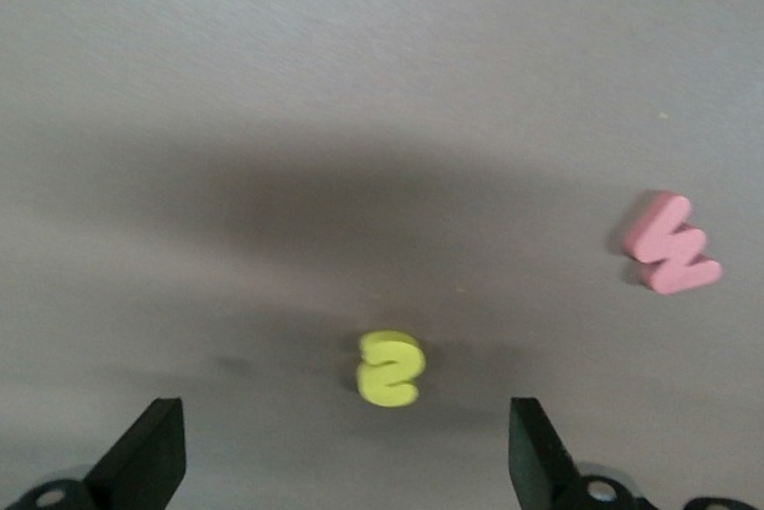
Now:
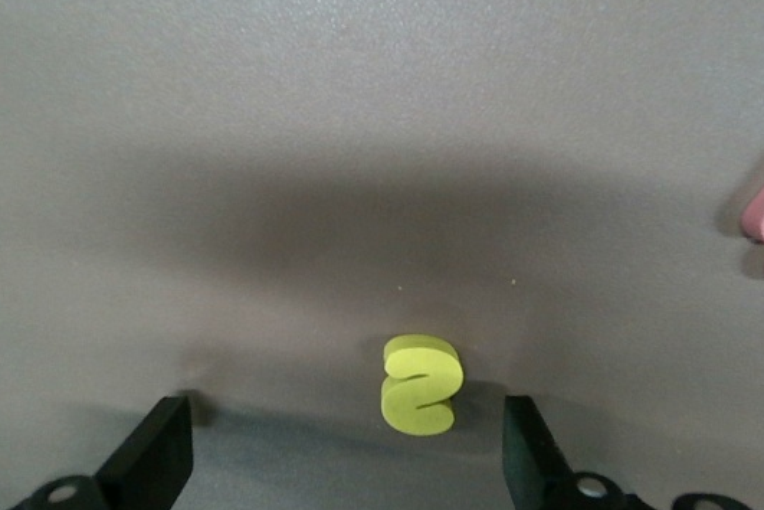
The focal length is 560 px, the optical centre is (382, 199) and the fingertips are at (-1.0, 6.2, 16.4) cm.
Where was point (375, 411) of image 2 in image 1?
[353, 389]
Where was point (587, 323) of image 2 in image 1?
[514, 319]
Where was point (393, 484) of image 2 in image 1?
[366, 444]
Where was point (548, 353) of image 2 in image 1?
[487, 344]
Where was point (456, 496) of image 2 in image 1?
[416, 451]
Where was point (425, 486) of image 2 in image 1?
[392, 445]
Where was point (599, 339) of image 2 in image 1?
[523, 332]
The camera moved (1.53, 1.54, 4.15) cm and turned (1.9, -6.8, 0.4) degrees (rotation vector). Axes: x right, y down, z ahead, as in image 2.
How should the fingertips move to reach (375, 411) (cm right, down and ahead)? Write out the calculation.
Same point in image 1: (353, 389)
Lens distortion: small
With the camera's turn undone = (353, 389) rotated by (-1.9, 6.8, -0.4) degrees = (421, 410)
Disparity in x = 421 - 375 = 46 px
Pixels from centre = 421 - 382 = 39 px
Depth = (focal length · move right - pixels from centre · move ahead) / disparity = (560 · 1.53 - 39 · 4.15) / 46 = (856.8 - 161.85) / 46 = 694.95 / 46 = 15.1 cm
Right of the camera = (x - centre x) · depth / focal length = (375 - 382) · 15.1 / 560 = -0.2 cm
Down from the camera = (y - centre y) · depth / focal length = (411 - 199) · 15.1 / 560 = 5.7 cm
Offset = (right, down, depth) - fingertips = (-0.2, 5.7, 15.1) - (-1.0, 6.2, 16.4) = (0.8, -0.5, -1.3) cm
Between the fingers? yes
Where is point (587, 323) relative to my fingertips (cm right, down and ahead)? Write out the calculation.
Same point in image 1: (514, 319)
Lens distortion: small
With the camera's turn undone = (514, 319) rotated by (-1.9, 6.8, -0.4) degrees = (589, 342)
Disparity in y = 342 - 323 = 19 px
Pixels from centre = 342 - 199 = 143 px
Depth = (focal length · move down - pixels from centre · move ahead) / disparity = (560 · 1.54 - 143 · 4.15) / 19 = (862.4 - 593.45) / 19 = 268.95 / 19 = 14.2 cm
Right of the camera = (x - centre x) · depth / focal length = (587 - 382) · 14.2 / 560 = 5.2 cm
Down from the camera = (y - centre y) · depth / focal length = (323 - 199) · 14.2 / 560 = 3.1 cm
Offset = (right, down, depth) - fingertips = (5.2, 3.1, 14.2) - (-1.0, 6.2, 16.4) = (6.2, -3.1, -2.2) cm
Between the fingers? no
